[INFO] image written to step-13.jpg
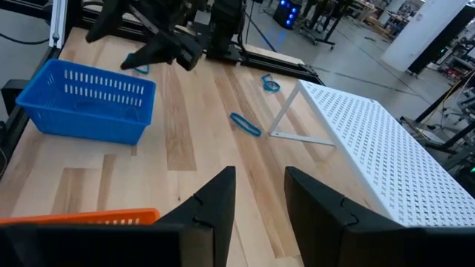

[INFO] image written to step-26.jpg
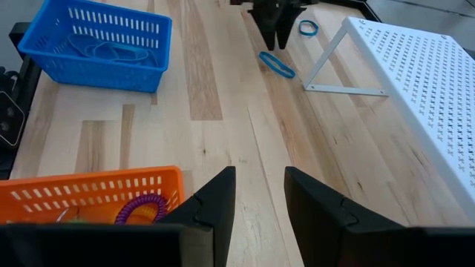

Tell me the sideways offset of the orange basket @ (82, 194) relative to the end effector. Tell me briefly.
That's 15.4 centimetres left.

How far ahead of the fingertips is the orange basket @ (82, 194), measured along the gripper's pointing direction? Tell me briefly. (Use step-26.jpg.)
9.0 centimetres forward.

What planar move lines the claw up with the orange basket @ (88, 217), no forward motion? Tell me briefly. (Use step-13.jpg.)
15.1 centimetres left and 9.6 centimetres down.

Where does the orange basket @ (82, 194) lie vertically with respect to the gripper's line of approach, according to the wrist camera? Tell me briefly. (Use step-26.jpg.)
Move 7.3 centimetres down.

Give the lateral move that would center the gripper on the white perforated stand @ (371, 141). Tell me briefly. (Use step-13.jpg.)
I'd say 19.7 centimetres right.

